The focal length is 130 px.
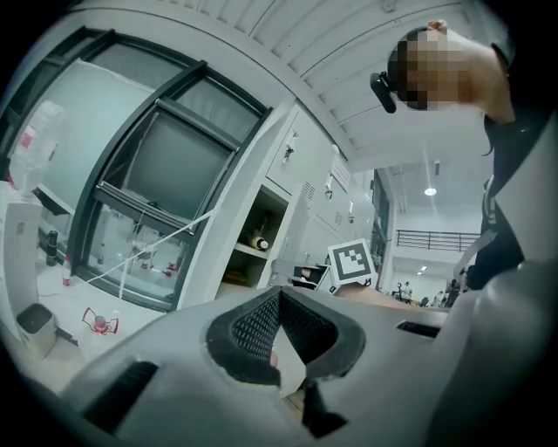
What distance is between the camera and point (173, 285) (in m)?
1.097

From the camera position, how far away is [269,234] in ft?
2.454

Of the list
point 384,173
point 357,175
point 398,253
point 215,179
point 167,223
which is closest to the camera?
point 167,223

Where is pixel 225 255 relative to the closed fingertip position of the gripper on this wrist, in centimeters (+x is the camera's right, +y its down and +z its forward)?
(-16.4, 4.5, 25.0)

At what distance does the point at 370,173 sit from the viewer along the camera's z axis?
249.6cm

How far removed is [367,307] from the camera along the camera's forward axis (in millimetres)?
69

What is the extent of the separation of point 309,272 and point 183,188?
1.186 meters

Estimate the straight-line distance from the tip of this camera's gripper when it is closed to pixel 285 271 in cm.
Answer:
14.5

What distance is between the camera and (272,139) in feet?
1.604

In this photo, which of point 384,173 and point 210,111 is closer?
point 210,111

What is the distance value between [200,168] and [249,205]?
0.928m

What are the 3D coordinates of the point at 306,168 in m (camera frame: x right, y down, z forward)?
(0.121, -0.238, 0.555)

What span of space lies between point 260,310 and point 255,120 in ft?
5.765

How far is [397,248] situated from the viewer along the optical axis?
4473mm

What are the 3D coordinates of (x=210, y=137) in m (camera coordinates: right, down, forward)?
(-0.606, -0.743, 0.969)

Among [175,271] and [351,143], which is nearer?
[175,271]

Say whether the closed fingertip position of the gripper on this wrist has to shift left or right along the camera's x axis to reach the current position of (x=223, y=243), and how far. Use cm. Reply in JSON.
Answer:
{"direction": "left", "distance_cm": 17.3}

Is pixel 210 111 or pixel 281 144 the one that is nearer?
pixel 281 144

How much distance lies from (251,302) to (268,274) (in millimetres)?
199

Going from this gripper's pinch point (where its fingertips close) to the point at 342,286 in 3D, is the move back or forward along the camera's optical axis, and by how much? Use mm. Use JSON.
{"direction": "forward", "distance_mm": 74}

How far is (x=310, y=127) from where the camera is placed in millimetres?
577

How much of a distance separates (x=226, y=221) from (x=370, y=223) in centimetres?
126.4

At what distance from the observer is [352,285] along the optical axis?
0.623 ft

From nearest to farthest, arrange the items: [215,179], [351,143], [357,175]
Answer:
[215,179] < [351,143] < [357,175]

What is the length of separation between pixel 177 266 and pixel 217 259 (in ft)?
4.263

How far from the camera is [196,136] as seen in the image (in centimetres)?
93.0

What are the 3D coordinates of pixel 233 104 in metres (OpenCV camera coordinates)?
(-0.514, -1.313, 1.138)
